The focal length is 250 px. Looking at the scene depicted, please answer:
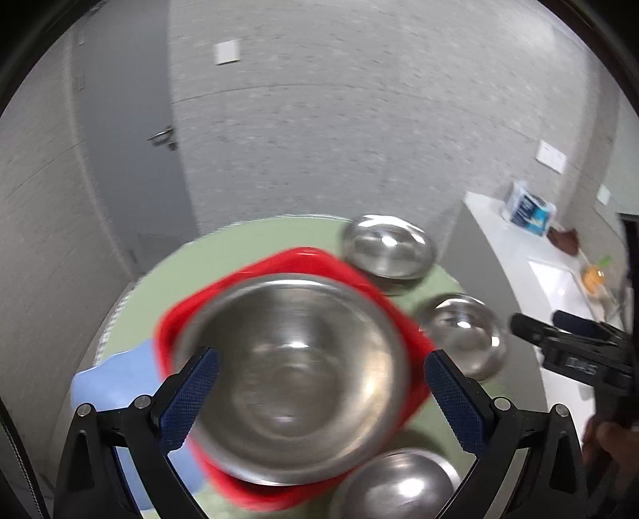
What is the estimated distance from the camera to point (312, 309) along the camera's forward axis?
0.290 meters

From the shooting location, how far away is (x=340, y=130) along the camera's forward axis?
0.868 m

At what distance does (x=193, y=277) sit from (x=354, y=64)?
87.6 cm

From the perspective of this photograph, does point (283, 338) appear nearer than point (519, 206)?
Yes

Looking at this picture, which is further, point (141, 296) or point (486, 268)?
point (486, 268)

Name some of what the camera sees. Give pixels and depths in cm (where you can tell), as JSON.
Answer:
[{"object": "large steel bowl", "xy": [292, 375]}, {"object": "grey door", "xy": [132, 151]}, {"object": "round green table", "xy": [280, 235], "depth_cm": 54.5}, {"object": "blue plate", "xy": [112, 383]}, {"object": "red square plate", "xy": [304, 259], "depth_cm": 35.7}]

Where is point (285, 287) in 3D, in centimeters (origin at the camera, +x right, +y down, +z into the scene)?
(-4.2, 1.9, 28.2)

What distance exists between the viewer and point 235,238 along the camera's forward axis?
1.734ft

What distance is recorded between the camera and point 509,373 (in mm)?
503

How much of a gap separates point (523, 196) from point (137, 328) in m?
1.338

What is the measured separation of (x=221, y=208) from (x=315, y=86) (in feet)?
2.425

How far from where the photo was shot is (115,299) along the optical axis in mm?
1281

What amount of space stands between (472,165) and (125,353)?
1.292 meters

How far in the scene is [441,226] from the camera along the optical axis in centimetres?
112.4

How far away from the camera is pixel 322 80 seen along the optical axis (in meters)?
0.729

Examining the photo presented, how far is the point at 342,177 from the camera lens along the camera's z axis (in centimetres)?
101.2

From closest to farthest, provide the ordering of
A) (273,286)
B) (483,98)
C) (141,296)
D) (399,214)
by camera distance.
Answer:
1. (273,286)
2. (141,296)
3. (483,98)
4. (399,214)

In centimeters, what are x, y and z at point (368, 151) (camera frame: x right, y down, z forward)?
(18.7, -48.1, 92.2)
